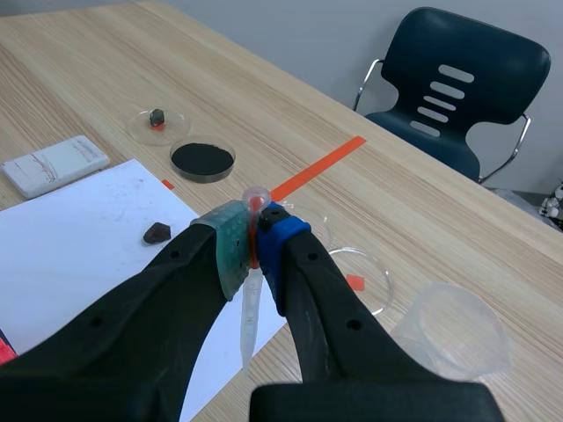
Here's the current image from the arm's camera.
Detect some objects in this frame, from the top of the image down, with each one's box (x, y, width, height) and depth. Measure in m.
- dark green chair: [354, 7, 197, 176]; 1.063 m
- clear petri dish: [127, 108, 64, 38]; 0.525 m
- dark rock: [150, 109, 15, 18]; 0.504 m
- clear petri dish: [170, 135, 66, 49]; 0.481 m
- white rectangular box: [2, 135, 107, 64]; 0.403 m
- orange tape strip: [271, 136, 95, 65]; 0.504 m
- white paper sheet: [0, 160, 285, 261]; 0.353 m
- clear petri dish: [281, 201, 51, 49]; 0.444 m
- dark rock: [143, 222, 29, 22]; 0.374 m
- clear petri dish: [329, 247, 64, 69]; 0.397 m
- red object: [346, 274, 19, 17]; 0.391 m
- clear plastic cup: [390, 283, 121, 98]; 0.376 m

